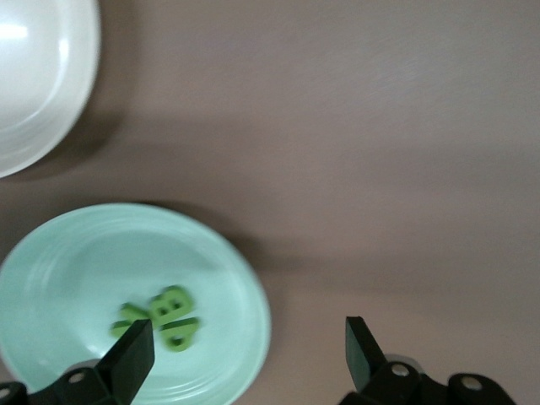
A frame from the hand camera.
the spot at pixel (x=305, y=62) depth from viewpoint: 22 cm.
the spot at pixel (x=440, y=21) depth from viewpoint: 21 cm.
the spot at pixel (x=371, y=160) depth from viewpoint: 24 cm.
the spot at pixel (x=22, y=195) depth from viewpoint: 23 cm.
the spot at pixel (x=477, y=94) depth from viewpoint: 23 cm.
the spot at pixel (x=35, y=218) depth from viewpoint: 24 cm.
